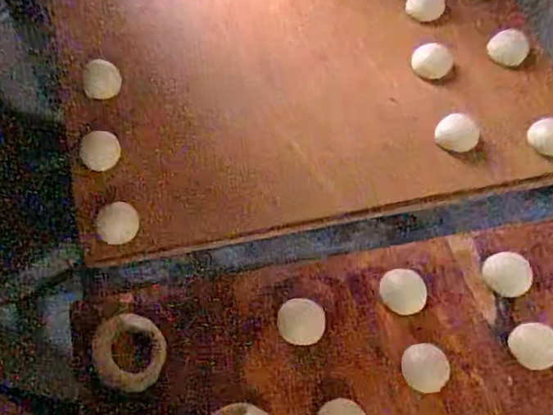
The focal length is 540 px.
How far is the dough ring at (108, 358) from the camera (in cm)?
53.3
